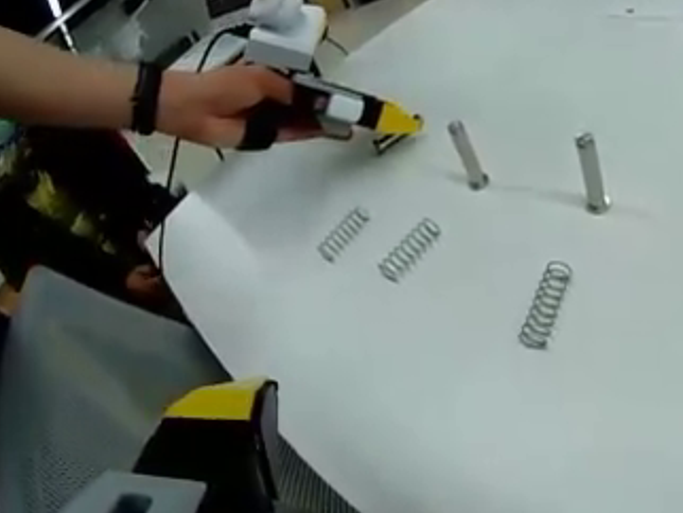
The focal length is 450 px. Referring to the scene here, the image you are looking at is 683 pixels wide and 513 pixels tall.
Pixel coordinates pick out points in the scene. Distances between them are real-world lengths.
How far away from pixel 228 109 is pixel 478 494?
1.134 feet

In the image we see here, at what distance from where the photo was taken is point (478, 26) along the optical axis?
1.934 ft

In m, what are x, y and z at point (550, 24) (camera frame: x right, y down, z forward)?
(0.262, -0.308, 0.486)

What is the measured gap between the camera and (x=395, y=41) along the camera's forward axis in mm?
709

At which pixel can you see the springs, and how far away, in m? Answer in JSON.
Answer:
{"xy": [410, 249], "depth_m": 0.335}

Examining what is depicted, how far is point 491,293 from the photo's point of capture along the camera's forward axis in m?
0.270

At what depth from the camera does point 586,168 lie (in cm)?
24.1

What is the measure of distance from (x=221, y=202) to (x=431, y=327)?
0.396 m

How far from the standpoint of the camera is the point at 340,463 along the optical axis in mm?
249

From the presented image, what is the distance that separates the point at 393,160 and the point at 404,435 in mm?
279

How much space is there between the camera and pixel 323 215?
0.433 m

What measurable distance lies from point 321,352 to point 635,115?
31.3 cm

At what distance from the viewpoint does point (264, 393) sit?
107 mm

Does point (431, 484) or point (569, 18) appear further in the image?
point (569, 18)

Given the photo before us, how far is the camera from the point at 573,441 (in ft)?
0.602

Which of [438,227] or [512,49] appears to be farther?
[512,49]

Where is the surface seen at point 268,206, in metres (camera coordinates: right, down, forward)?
(-0.084, -0.054, 0.504)

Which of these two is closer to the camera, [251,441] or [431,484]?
[251,441]
